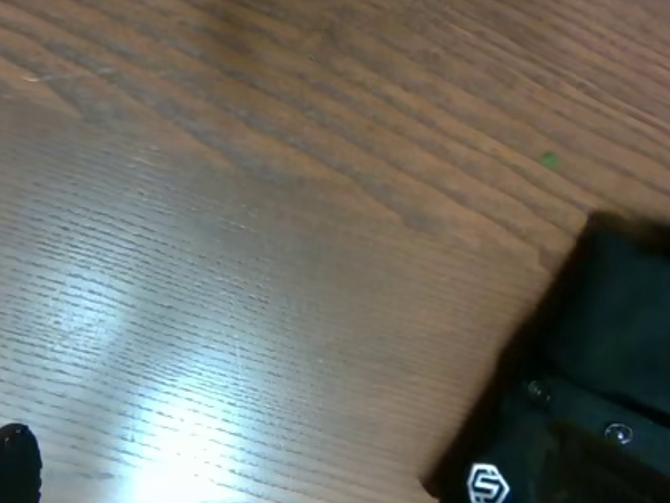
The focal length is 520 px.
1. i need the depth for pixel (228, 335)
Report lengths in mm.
Around 264 millimetres.
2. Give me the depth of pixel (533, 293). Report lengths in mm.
Around 296 millimetres.
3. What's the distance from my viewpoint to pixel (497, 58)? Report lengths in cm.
Around 25.7 centimetres.
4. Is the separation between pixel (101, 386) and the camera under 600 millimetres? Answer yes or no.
Yes.
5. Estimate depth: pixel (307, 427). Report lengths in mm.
Around 289 millimetres.
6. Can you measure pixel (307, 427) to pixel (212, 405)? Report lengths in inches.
Around 2.2 inches.
